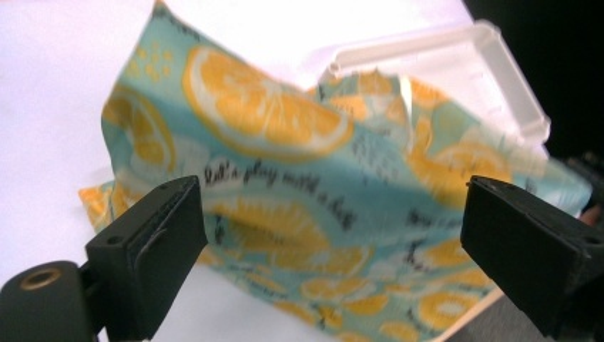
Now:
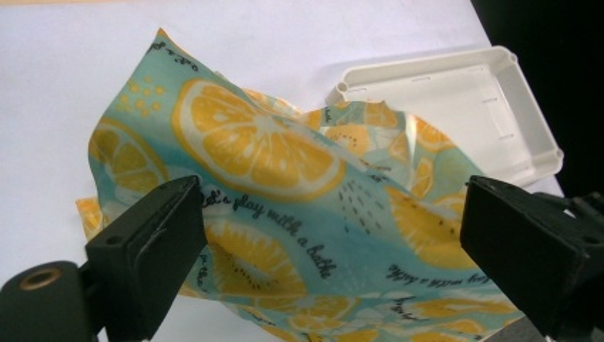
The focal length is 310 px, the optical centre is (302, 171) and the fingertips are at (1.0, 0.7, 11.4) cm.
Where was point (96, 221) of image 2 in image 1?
[100, 208]
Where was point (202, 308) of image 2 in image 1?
[213, 289]
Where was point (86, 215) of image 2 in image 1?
[90, 204]
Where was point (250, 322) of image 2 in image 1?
[261, 300]
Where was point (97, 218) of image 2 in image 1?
[102, 205]
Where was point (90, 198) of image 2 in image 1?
[92, 187]
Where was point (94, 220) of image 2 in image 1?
[99, 207]
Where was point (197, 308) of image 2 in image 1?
[207, 290]
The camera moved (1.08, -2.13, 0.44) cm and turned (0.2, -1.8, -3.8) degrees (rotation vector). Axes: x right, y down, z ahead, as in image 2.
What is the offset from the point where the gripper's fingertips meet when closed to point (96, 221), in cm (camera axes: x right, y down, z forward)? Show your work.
Match in image 1: (100, 208)
Lens distortion: small
Without the rotation = (100, 208) rotated by (-0.2, 1.8, 3.8) degrees = (112, 195)
Parallax in y = 195 - 221 = -26 px
Pixels from centre = 195 - 171 = 24 px
Depth = (focal length * move down - pixels from centre * move ahead) / parallax = (310 * (-2.13) - 24 * 0.44) / (-26) = (-660.3 - 10.56) / (-26) = -670.86 / (-26) = 25.8 cm
Right of the camera ≈ -17.3 cm
Down from the camera ≈ 4.2 cm
Offset = (right, down, depth) - fingertips = (-17.3, 4.2, 25.8) - (1.0, 0.7, 11.4) = (-18.3, 3.5, 14.4) cm
Is that point where the fingertips would close? no
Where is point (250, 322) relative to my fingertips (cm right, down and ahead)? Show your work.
Match in image 1: (261, 300)
Lens distortion: small
Without the rotation = (261, 300) rotated by (-0.2, 1.8, 3.8) degrees = (262, 298)
Parallax in y = 298 - 322 = -24 px
Pixels from centre = 298 - 171 = 127 px
Depth = (focal length * move down - pixels from centre * move ahead) / parallax = (310 * (-2.13) - 127 * 0.44) / (-24) = (-660.3 - 55.88) / (-24) = -716.18 / (-24) = 29.8 cm
Right of the camera ≈ -5.1 cm
Down from the camera ≈ 14.7 cm
Offset = (right, down, depth) - fingertips = (-5.1, 14.7, 29.8) - (1.0, 0.7, 11.4) = (-6.1, 14.0, 18.4) cm
Is that point where the fingertips would close? no
